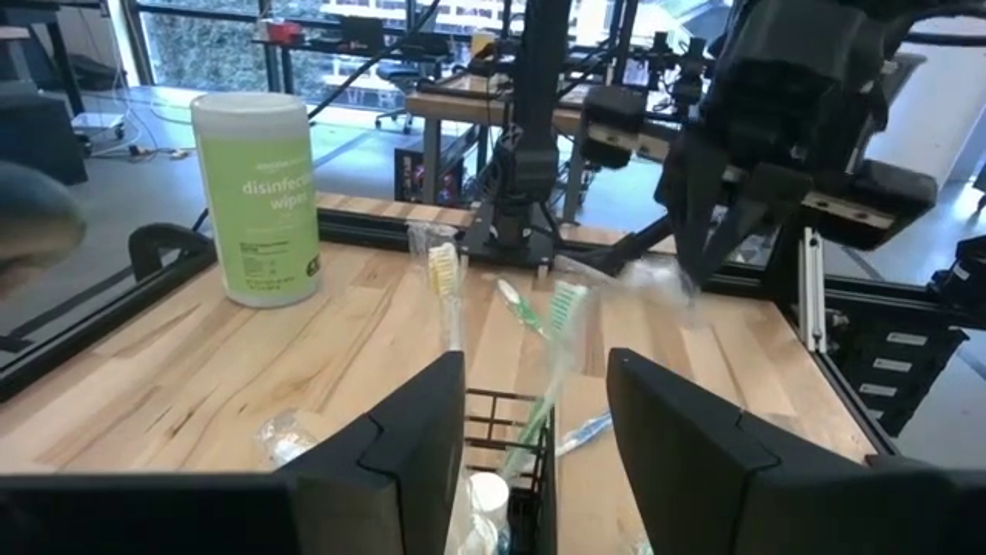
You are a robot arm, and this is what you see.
**With respect to the gripper, is the toothbrush seen at <442, 264> located on the left or on the right?**
left

**How far must the jaws travel forward to reach the level of the toothbrush seen at <442, 264> in mm? No need to be exact.**
173

